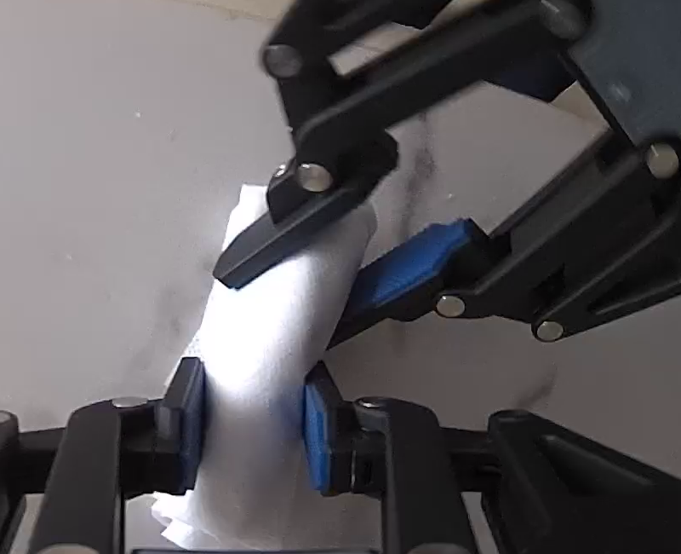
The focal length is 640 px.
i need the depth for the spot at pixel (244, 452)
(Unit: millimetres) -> 127mm.
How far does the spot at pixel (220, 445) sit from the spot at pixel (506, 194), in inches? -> Around 5.5in, point to point.
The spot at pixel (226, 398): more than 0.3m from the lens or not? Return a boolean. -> False
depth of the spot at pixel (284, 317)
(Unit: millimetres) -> The depth is 130mm.
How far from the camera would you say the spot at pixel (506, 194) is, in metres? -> I'd say 0.219m.
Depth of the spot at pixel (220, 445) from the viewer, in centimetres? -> 12.7cm, roughly.
